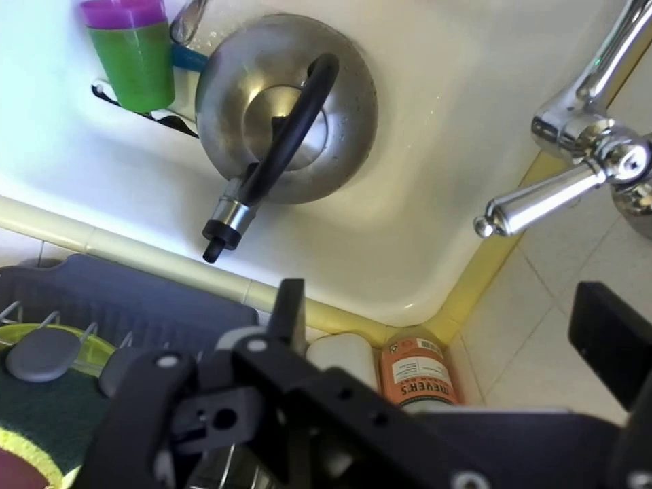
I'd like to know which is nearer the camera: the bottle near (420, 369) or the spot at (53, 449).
the spot at (53, 449)
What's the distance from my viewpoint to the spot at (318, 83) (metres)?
0.364 metres
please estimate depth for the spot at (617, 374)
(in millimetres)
131 millimetres
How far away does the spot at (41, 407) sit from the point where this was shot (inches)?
13.2 inches
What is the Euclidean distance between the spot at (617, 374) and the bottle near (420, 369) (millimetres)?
335 millimetres
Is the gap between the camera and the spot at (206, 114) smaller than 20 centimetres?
no
